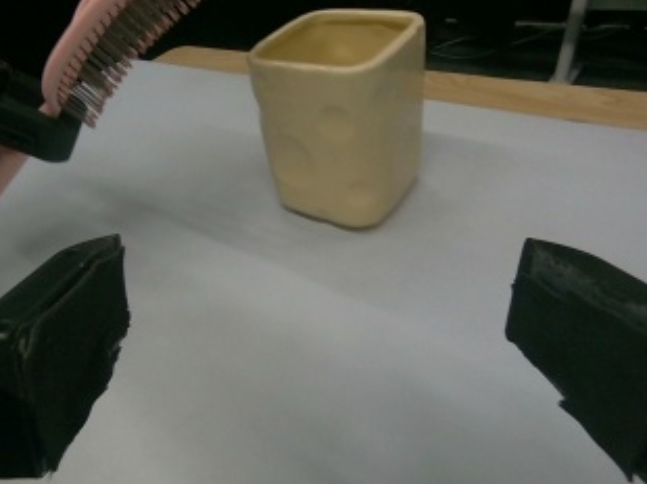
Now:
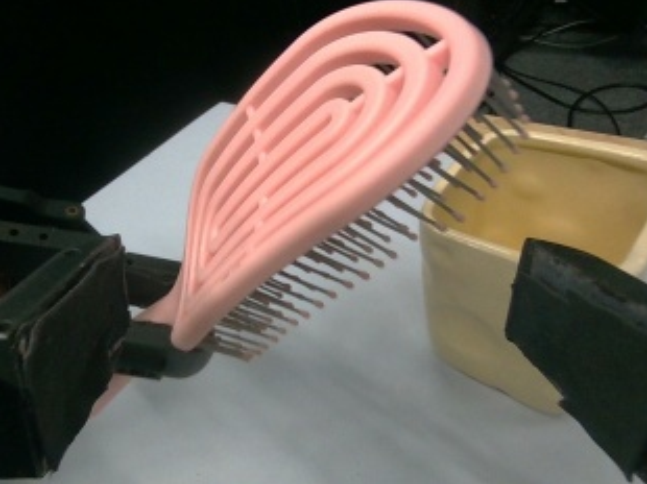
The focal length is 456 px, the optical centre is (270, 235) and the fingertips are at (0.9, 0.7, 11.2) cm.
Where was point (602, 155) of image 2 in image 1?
[377, 18]
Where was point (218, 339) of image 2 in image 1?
[74, 99]
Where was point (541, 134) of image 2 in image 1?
[339, 11]
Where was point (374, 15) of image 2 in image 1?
out of view
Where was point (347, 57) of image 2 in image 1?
out of view
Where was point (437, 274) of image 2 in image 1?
[266, 108]
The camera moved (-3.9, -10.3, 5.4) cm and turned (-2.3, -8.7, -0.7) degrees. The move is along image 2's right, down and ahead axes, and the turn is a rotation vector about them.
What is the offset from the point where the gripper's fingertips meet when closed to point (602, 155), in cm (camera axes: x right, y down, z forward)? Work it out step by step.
In image 1: (377, 18)
Lens distortion: small
Corrected for the turn = (377, 18) rotated by (2.3, 8.7, 0.7) degrees = (460, -15)
Disparity in y = -15 - 155 = -170 px
Pixels from centre = -15 - 235 = -250 px
Depth = (focal length · move down - pixels from centre · move ahead) / disparity = (456 · (-10.3) - (-250) · 5.4) / (-170) = (-4696.8 - (-1350)) / (-170) = -3346.8 / (-170) = 19.7 cm
Right of the camera ≈ 14.5 cm
Down from the camera ≈ -3.5 cm
Offset = (right, down, depth) - fingertips = (14.5, -3.5, 19.7) - (0.9, 0.7, 11.2) = (13.6, -4.2, 8.5) cm
Between the fingers? no
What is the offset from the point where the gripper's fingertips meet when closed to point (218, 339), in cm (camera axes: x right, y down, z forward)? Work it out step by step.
In image 1: (74, 99)
Lens distortion: small
Corrected for the turn = (74, 99) rotated by (2.3, 8.7, 0.7) degrees = (151, 84)
Disparity in y = 84 - 339 = -255 px
Pixels from centre = 84 - 235 = -151 px
Depth = (focal length · move down - pixels from centre · move ahead) / disparity = (456 · (-10.3) - (-151) · 5.4) / (-255) = (-4696.8 - (-815.4)) / (-255) = -3881.4 / (-255) = 15.2 cm
Right of the camera = (x - centre x) · depth / focal length = (218 - 270) · 15.2 / 456 = -1.7 cm
Down from the camera = (y - centre y) · depth / focal length = (339 - 235) · 15.2 / 456 = 3.5 cm
Offset = (right, down, depth) - fingertips = (-1.7, 3.5, 15.2) - (0.9, 0.7, 11.2) = (-2.6, 2.8, 4.0) cm
Between the fingers? no
